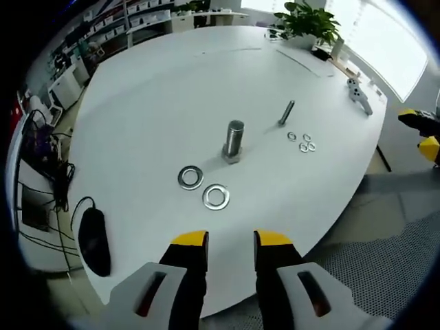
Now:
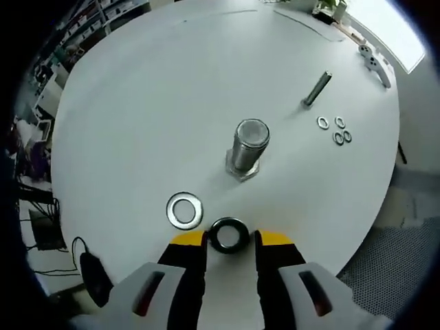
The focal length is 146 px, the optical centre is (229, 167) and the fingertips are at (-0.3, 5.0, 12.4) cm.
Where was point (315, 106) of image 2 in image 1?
[288, 125]
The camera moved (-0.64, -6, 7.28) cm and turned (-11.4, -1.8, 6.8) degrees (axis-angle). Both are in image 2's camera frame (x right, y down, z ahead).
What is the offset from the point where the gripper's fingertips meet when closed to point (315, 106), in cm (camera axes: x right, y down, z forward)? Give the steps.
In image 1: (288, 125)
Lens distortion: too large to triangulate
Estimated depth ≈ 15.6 cm
Right of the camera ≈ 11.4 cm
Down from the camera ≈ -8.1 cm
Offset = (right, down, depth) − fingertips = (11.4, -8.1, 15.6) − (-0.3, 5.0, 12.4) = (11.7, -13.1, 3.2) cm
Between the fingers? no
